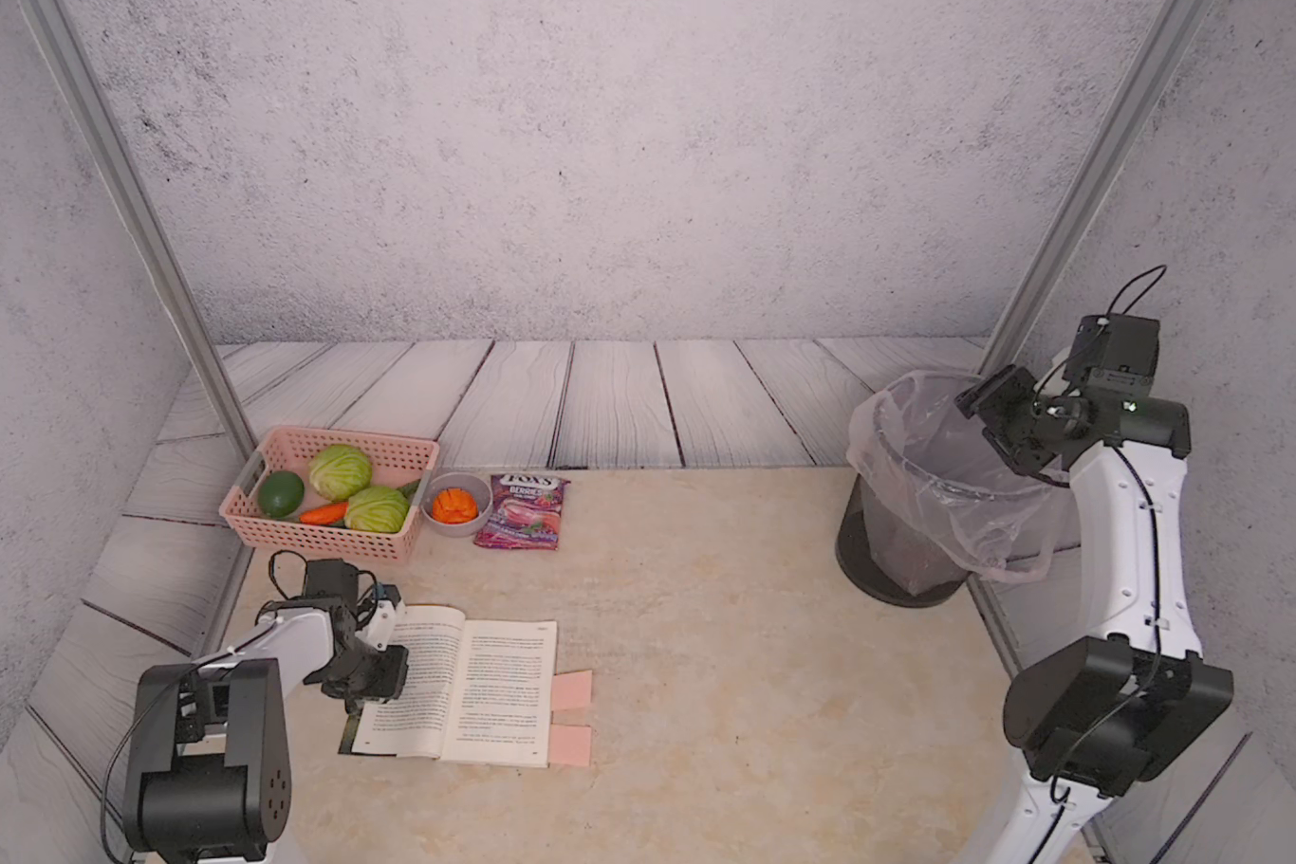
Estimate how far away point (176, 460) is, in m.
1.029
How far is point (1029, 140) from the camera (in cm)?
86.9
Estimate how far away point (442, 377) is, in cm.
112.2
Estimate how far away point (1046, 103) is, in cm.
84.2
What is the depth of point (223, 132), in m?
0.857
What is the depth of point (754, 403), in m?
1.165
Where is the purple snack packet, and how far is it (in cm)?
(524, 513), 114.8 cm
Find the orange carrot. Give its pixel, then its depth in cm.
(324, 513), 114.4 cm
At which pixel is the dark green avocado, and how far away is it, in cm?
(280, 491), 115.8 cm
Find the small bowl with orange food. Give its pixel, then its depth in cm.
(453, 503), 110.2 cm
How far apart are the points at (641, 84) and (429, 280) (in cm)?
37.2
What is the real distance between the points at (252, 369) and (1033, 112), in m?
1.100
